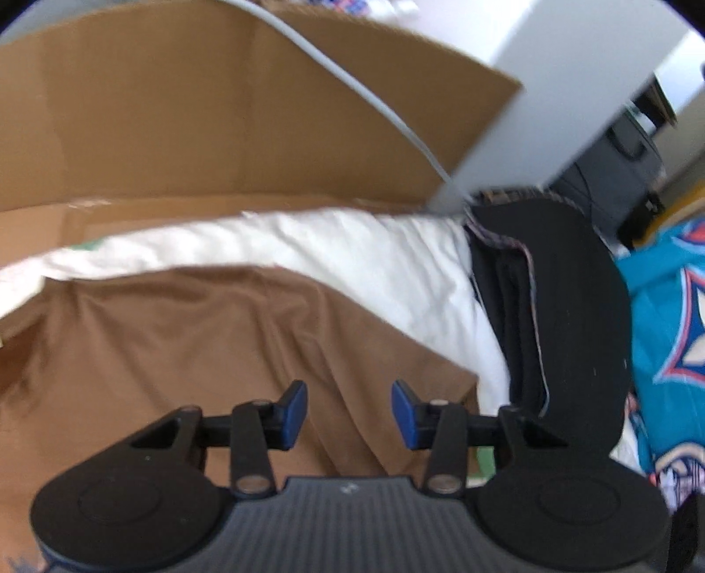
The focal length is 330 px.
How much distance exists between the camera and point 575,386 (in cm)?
25.5

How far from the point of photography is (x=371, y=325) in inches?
11.03

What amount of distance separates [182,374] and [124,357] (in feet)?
0.173

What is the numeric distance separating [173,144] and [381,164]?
0.208m

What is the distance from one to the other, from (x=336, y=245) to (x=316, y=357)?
11.0 cm

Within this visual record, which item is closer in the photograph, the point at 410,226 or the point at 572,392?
the point at 572,392

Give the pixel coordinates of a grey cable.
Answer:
(350, 79)

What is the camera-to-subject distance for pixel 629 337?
0.321 m

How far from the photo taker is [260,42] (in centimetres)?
16.7

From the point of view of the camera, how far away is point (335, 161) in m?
0.303

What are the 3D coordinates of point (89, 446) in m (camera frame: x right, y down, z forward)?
(-0.196, 0.101, 0.170)

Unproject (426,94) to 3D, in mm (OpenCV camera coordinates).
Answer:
(63, -180, 223)

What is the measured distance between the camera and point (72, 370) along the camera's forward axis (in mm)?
186

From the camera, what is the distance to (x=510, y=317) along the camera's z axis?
0.931 ft

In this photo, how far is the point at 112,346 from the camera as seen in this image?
20.7cm

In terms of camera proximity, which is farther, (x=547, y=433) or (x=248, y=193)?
(x=248, y=193)

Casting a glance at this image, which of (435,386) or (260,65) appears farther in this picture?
(435,386)

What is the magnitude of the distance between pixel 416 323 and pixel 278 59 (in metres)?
0.257
